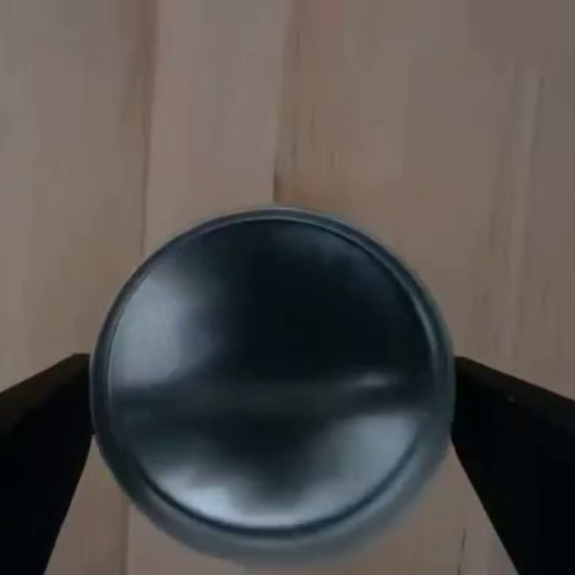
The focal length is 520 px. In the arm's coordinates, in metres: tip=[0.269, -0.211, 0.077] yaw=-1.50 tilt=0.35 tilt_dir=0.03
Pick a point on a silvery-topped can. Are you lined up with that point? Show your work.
Silvery-topped can: at (272, 388)
Going straight down, the gripper lands at: (277, 382)
Gap right in the image ≈ -0.003 m
Gap up in the image ≈ 0.002 m
Image right, in the arm's axes = (cos(yaw), sin(yaw)) = (cos(-1.50), sin(-1.50)) = (0.071, -0.997)
Image up, in the arm's axes = (-sin(yaw), cos(yaw)) = (0.997, 0.071)
Move = gap right × image right + gap up × image up = -0.003 × (0.071, -0.997) + 0.002 × (0.997, 0.071) = (0.002, 0.003) m
Target = tip + move = (0.269, -0.211) + (0.002, 0.003) = (0.271, -0.208) m
Length of the move = √(0.002² + 0.003²) = 0.004 m
Lined up (within 0.02 m)? 0.004 < 0.02, so yes
